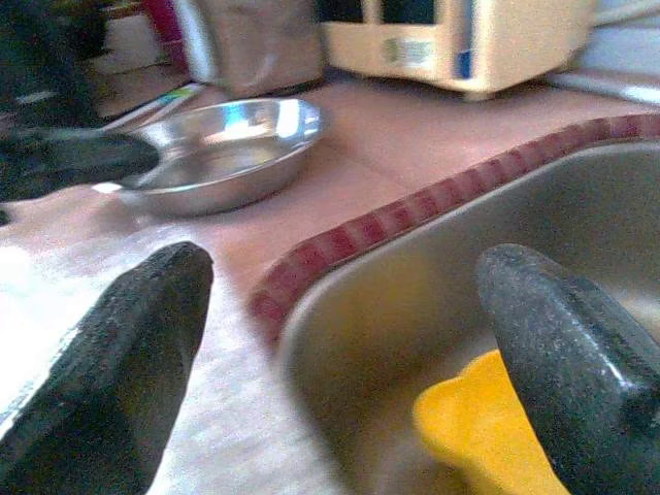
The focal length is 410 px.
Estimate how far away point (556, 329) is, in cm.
6.8
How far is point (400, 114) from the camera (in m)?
0.357
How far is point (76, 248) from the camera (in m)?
0.253
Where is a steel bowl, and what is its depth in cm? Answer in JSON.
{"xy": [228, 154], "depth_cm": 34.0}
